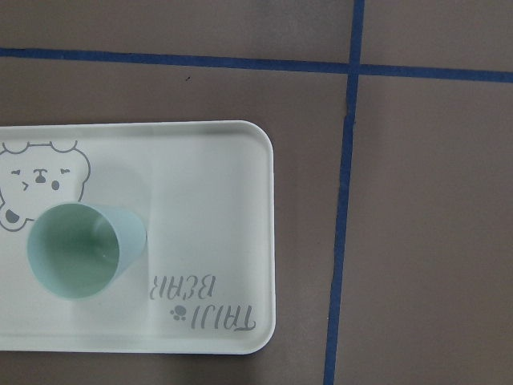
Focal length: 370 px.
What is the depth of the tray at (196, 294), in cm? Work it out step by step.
True size ≈ 22.3 cm
Edges: (137, 123), (137, 351)
Size in the image = 351 − 123 = 228 px
Depth = focal length × true size ÷ size in the image = 370 × 22.3 ÷ 228 = 36.2 cm
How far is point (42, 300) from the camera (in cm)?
37.3
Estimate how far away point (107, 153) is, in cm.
36.5
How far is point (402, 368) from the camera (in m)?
0.355
